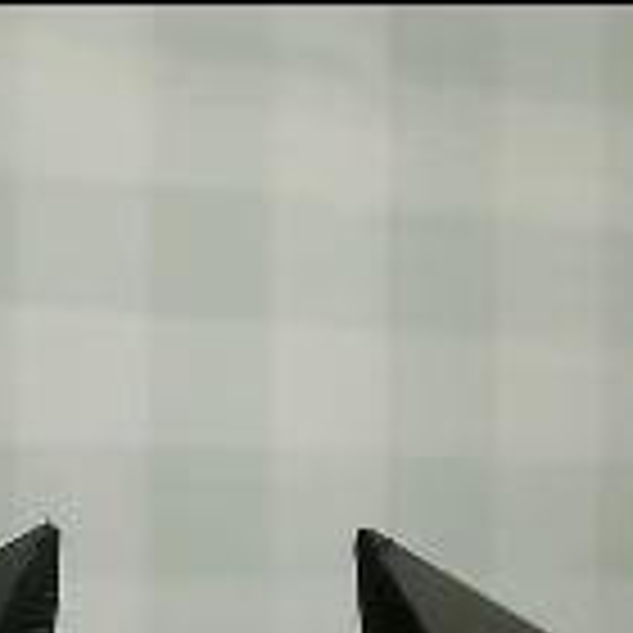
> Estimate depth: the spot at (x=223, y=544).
32.4 cm
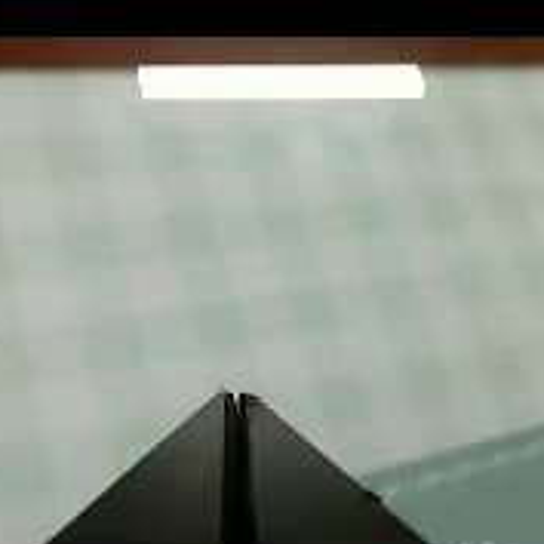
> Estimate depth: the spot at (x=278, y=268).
56.8 cm
